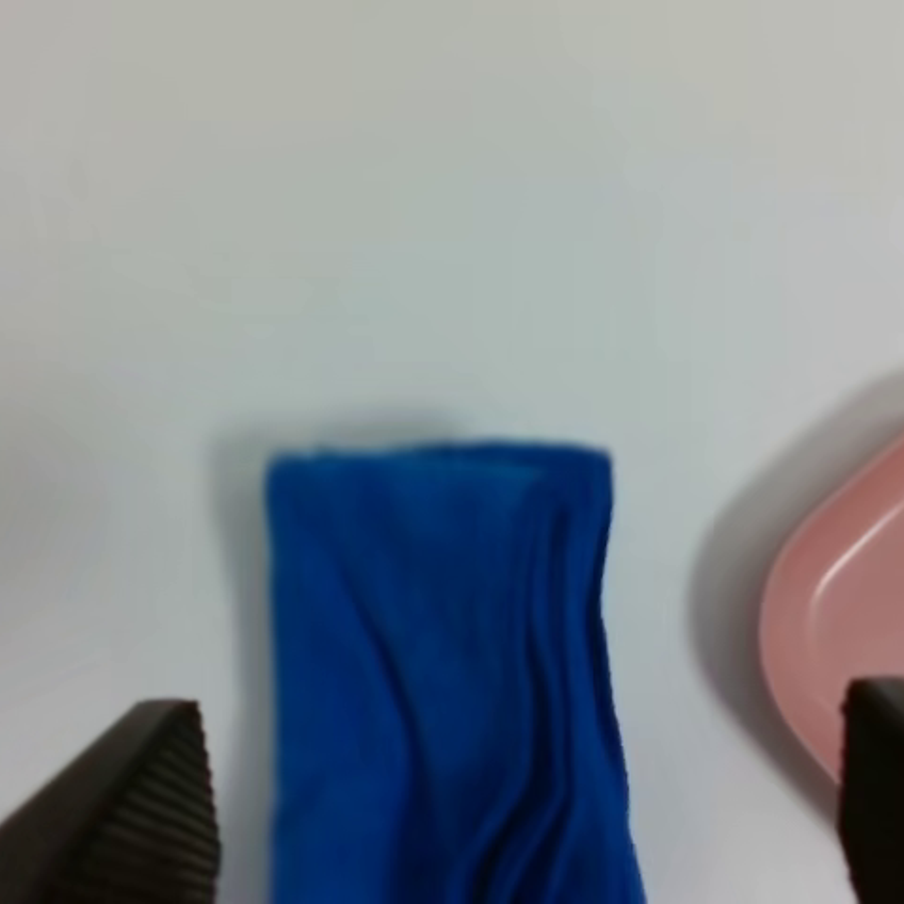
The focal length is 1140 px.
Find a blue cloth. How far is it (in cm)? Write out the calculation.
Location: (449, 758)
Edge pixels: (278, 678), (607, 673)
Apparent size = √((607 − 278)² + (678 − 673)²) = 329 px
Real size ≈ 9.1 cm
Distance = focal length × real size / apparent size = 1140 × 9.1 / 329 = 31.5 cm
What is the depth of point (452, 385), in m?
0.331
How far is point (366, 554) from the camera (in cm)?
31.5
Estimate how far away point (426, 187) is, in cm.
33.8
